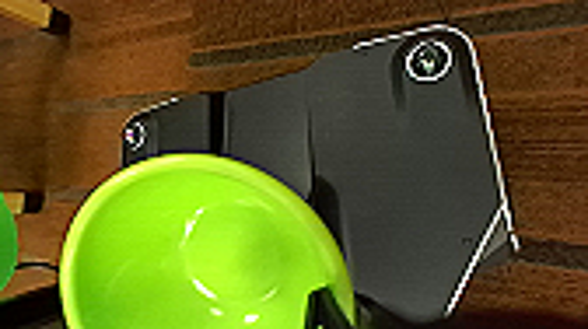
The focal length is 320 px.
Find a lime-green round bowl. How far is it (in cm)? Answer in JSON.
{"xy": [201, 250], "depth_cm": 16.3}
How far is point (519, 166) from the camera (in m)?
0.589
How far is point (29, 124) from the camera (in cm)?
125.7
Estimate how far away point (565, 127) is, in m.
0.565
